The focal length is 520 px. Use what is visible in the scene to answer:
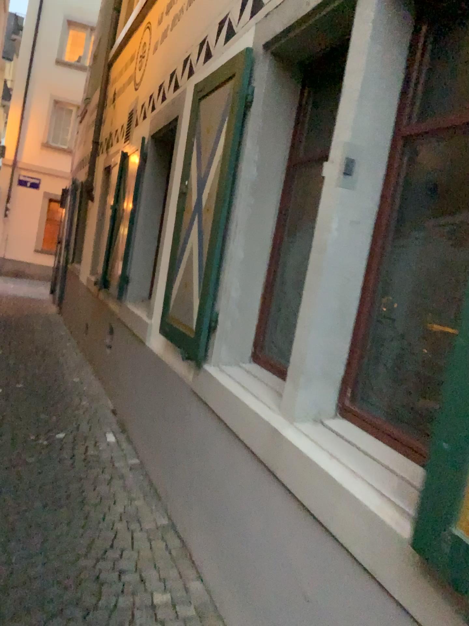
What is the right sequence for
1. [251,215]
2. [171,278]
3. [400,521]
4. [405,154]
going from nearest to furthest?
[400,521] < [405,154] < [251,215] < [171,278]

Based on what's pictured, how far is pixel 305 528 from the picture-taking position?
155 centimetres

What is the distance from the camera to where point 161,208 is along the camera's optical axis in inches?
165

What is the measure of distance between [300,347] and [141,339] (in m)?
2.34

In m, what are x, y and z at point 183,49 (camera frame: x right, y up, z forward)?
(-0.40, 2.03, 4.12)

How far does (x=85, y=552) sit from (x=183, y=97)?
111 inches

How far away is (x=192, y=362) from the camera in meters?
2.70

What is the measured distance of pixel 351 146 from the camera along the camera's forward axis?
1.70 metres

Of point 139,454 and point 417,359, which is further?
point 139,454

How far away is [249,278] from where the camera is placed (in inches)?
99.3

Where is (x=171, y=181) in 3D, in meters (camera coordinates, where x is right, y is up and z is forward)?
(-0.43, 0.86, 3.60)

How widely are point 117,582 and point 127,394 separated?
7.07 ft

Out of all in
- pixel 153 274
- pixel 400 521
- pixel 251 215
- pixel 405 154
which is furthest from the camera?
pixel 153 274

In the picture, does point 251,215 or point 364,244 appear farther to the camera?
point 251,215

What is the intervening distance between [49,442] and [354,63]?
120 inches

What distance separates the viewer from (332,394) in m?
1.83

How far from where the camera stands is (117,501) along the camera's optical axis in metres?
2.84

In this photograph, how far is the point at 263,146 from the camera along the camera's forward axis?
2482mm

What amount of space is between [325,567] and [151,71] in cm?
474

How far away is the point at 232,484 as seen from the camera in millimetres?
2109

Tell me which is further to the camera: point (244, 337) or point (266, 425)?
point (244, 337)

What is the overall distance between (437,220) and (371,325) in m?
0.42

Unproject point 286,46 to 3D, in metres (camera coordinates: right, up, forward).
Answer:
(0.23, 1.16, 2.33)
